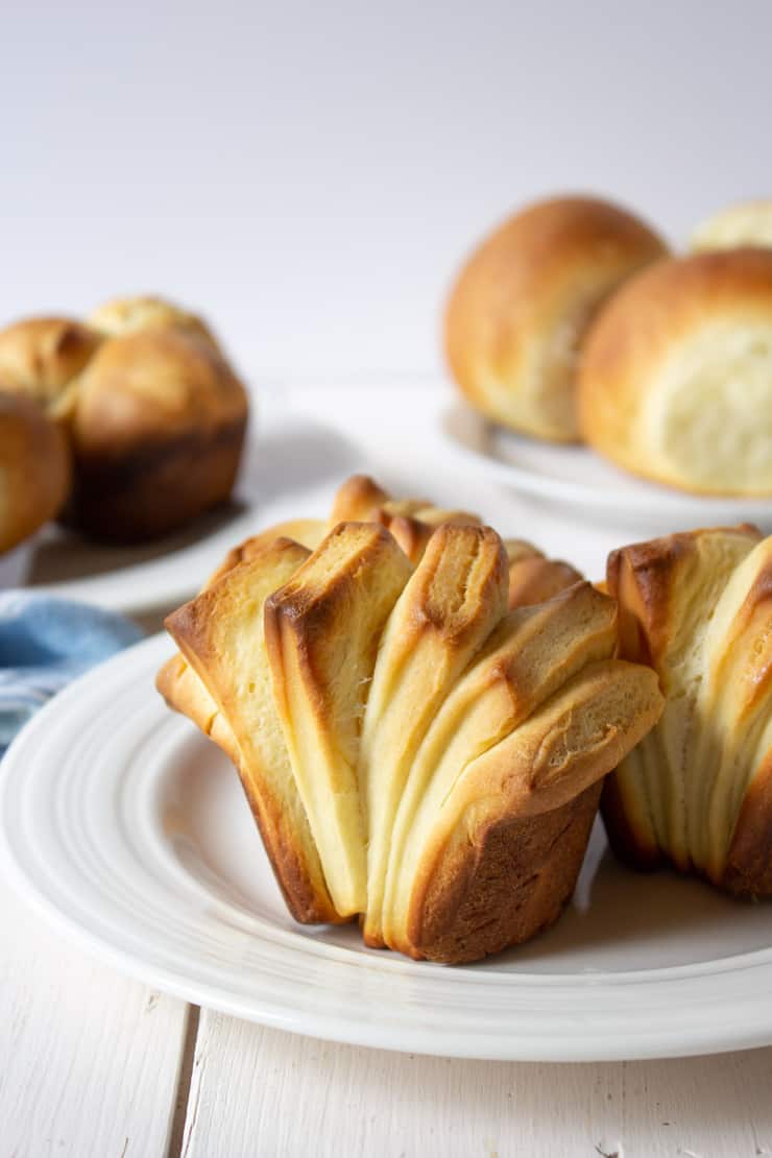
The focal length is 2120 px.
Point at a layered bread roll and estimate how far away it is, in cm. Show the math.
Location: (416, 732)
Edges: (219, 579), (580, 861)
Apparent size = √((580 − 219)² + (861 − 579)²) = 458 px
True size ≈ 8.0 cm
Depth = focal length × true size / apparent size = 2120 × 8.0 / 458 = 37.0 cm
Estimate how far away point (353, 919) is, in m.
0.383
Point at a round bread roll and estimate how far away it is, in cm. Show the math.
Location: (539, 308)
Edges: (484, 412), (595, 199)
Apparent size = √((595 − 484)² + (412 − 199)²) = 240 px
True size ≈ 7.3 cm
Depth = focal length × true size / apparent size = 2120 × 7.3 / 240 = 64.5 cm
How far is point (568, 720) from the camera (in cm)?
36.7
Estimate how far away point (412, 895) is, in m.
0.370
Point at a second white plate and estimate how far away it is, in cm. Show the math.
Location: (194, 553)
Edges: (0, 580), (347, 441)
Apparent size = √((347 − 0)² + (580 − 441)²) = 374 px
True size ≈ 10.2 cm
Depth = focal length × true size / apparent size = 2120 × 10.2 / 374 = 57.8 cm
